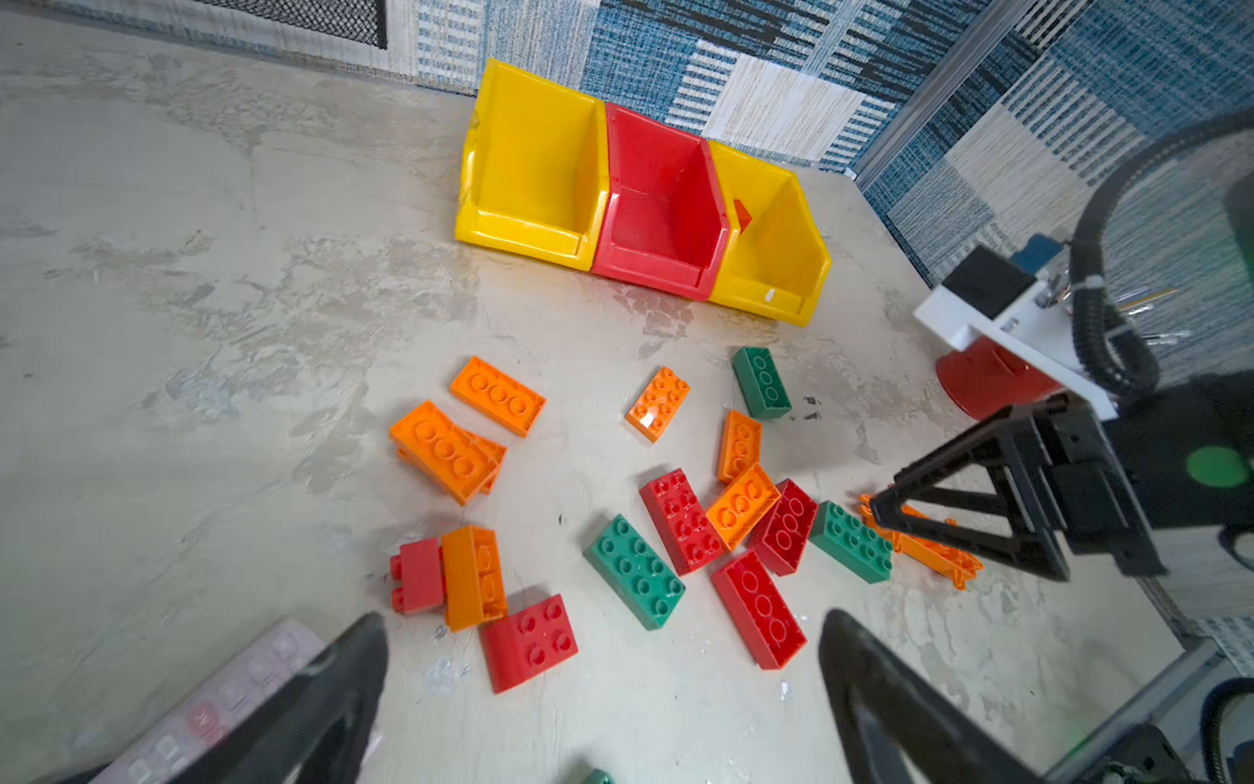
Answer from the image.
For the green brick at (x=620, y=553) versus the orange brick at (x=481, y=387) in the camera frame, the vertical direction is down.
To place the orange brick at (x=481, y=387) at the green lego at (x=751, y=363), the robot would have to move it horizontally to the right in the image.
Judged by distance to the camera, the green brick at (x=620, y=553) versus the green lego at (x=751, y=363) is closer.
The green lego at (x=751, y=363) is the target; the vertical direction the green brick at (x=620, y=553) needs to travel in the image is up.
